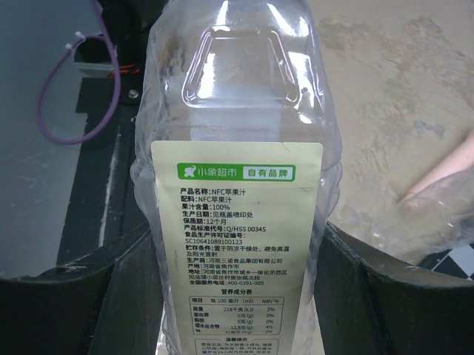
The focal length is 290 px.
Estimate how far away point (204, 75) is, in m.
0.10
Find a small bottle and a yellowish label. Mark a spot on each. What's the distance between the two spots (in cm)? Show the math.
Small bottle: pixel (234, 73), depth ≈ 9.6 cm
Yellowish label: pixel (238, 201), depth ≈ 9.6 cm
Difference across the image ≈ 4.2 cm
Depth difference = 9.6 - 9.6 = 0.0 cm
Straight-line distance = sqrt(difference across the image^2 + depth difference^2) = sqrt(4.2^2 + 0.0^2) = 4.2 cm
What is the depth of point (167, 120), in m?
0.09
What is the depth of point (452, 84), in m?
0.53
